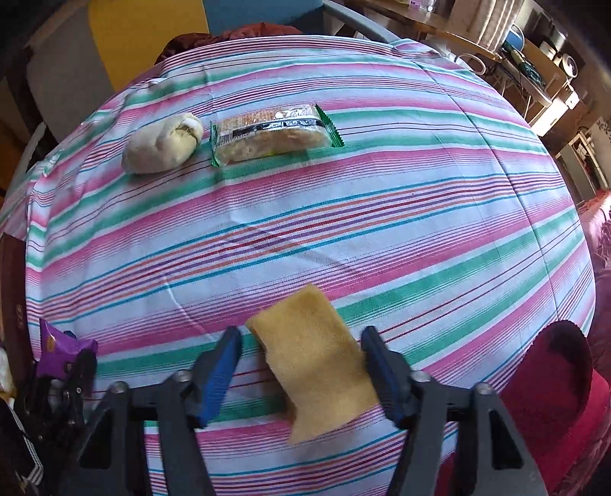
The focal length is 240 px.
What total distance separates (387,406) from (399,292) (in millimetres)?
95

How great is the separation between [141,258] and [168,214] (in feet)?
0.142

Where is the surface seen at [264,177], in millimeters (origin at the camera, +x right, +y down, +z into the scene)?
(-30, -73, 181)

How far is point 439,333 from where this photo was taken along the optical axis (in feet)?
0.478

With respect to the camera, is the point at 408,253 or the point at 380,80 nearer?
the point at 408,253

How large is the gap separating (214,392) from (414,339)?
0.433ft

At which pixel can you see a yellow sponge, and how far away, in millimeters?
[317, 363], 105 millimeters

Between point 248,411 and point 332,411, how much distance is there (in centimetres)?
6.6

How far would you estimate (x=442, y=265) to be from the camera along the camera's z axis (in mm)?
160

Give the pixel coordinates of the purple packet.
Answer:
(61,343)

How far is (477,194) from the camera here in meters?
0.180

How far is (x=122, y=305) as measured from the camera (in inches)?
5.88

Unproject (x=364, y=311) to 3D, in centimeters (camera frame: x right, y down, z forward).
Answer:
(4.3, 3.0, 15.1)

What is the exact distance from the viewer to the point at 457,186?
0.588 feet

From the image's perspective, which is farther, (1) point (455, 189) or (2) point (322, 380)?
(1) point (455, 189)

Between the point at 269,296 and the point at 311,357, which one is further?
the point at 269,296

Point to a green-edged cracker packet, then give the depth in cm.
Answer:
(271,132), 16.3 cm

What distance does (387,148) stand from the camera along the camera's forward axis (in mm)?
189

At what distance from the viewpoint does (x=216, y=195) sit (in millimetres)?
175

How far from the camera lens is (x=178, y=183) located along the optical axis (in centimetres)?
17.9
